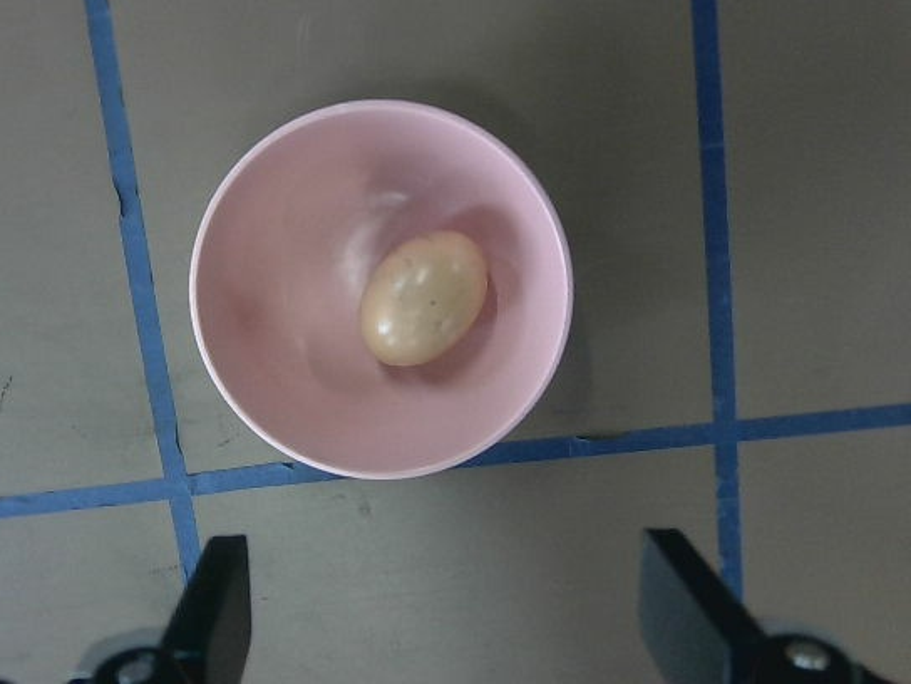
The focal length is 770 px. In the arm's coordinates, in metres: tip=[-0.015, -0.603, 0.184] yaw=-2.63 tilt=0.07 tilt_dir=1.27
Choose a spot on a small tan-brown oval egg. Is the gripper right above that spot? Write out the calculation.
Small tan-brown oval egg: at (426, 294)
Spot straight below the gripper: (428, 370)
Offset right in the image ≈ -0.001 m
Offset up in the image ≈ 0.034 m
Image right, in the arm's axes = (cos(yaw), sin(yaw)) = (cos(-2.63), sin(-2.63)) = (-0.872, -0.490)
Image up, in the arm's axes = (-sin(yaw), cos(yaw)) = (0.490, -0.872)
Move = offset right × image right + offset up × image up = -0.001 × (-0.872, -0.490) + 0.034 × (0.490, -0.872) = (0.018, -0.029) m
Goal = tip + move = (-0.015, -0.603) + (0.018, -0.029) = (0.003, -0.632) m
Distance to move = √(0.018² + (-0.029)²) = 0.034 m
Lined up (within 0.02 m)? 0.034 ≥ 0.02, so no
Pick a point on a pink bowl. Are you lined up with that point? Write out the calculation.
Pink bowl: at (362, 176)
Spot straight below the gripper: (428, 370)
Offset right in the image ≈ -0.027 m
Offset up in the image ≈ 0.077 m
Image right, in the arm's axes = (cos(yaw), sin(yaw)) = (cos(-2.63), sin(-2.63)) = (-0.872, -0.490)
Image up, in the arm's axes = (-sin(yaw), cos(yaw)) = (0.490, -0.872)
Move = offset right × image right + offset up × image up = -0.027 × (-0.872, -0.490) + 0.077 × (0.490, -0.872) = (0.061, -0.054) m
Goal = tip + move = (-0.015, -0.603) + (0.061, -0.054) = (0.046, -0.657) m
Distance to move = √(0.061² + (-0.054)²) = 0.081 m
Lined up (within 0.02 m)? 0.081 ≥ 0.02, so no
